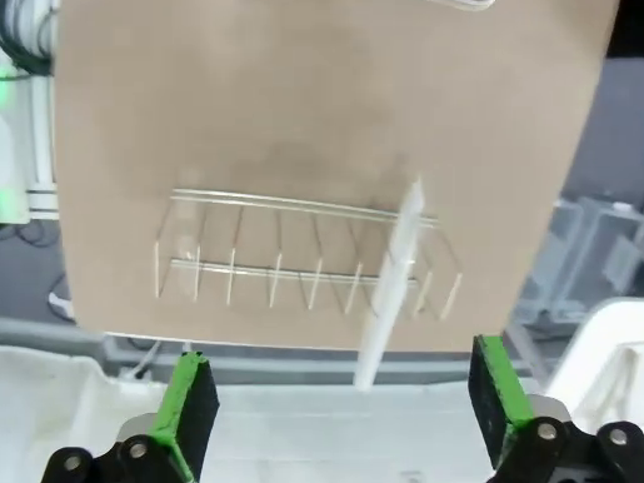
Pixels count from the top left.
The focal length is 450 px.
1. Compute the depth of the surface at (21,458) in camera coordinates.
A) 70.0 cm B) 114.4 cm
B)
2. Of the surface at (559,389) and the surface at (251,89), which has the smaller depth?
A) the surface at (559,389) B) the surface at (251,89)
B)
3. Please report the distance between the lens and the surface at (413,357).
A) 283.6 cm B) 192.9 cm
B)
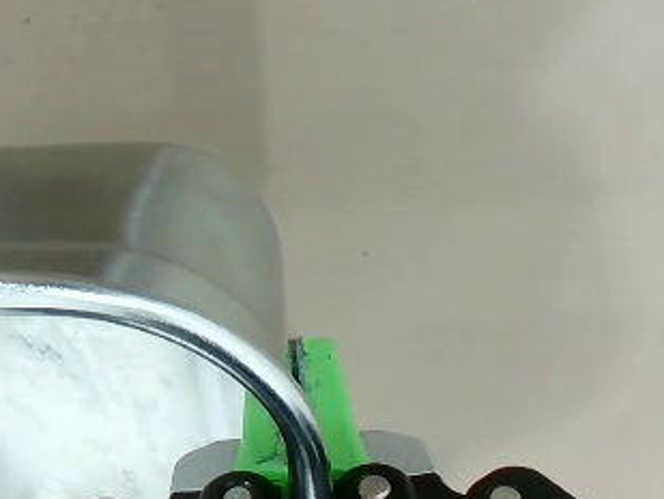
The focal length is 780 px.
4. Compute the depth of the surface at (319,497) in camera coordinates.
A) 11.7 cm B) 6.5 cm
A)
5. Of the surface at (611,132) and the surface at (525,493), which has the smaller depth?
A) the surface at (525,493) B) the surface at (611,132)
A)
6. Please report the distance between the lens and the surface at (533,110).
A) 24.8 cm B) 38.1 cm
A)
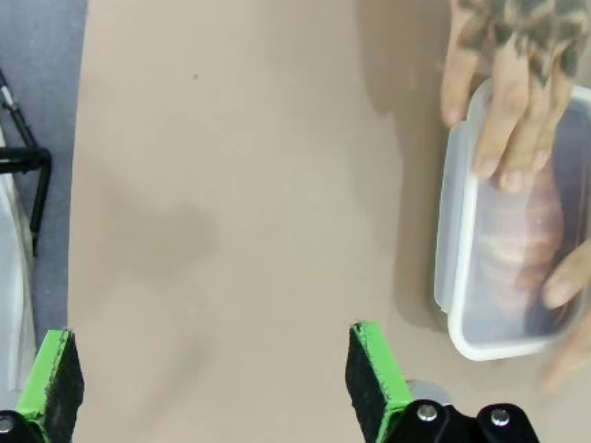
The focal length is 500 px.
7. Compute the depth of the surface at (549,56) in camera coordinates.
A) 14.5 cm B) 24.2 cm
B)
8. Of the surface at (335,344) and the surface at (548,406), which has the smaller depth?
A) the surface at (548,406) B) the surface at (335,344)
B)
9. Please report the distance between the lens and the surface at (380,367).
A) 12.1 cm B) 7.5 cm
A)
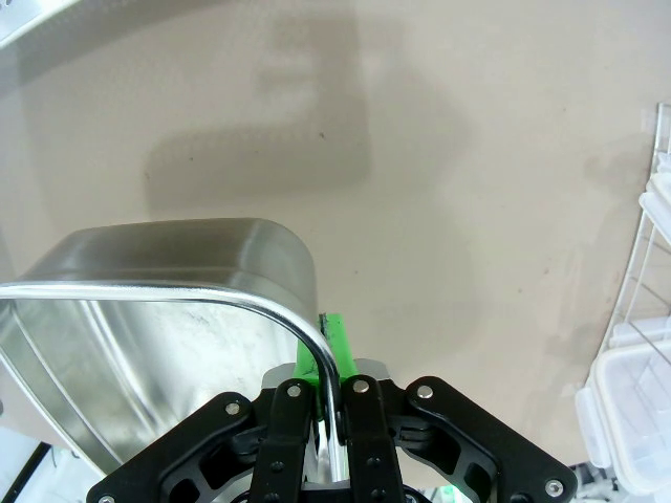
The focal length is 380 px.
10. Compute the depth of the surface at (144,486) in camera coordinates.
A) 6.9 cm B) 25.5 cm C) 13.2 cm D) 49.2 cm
A)
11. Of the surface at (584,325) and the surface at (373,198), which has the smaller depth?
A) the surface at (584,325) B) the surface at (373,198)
B)
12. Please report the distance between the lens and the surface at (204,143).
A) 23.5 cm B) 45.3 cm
A)
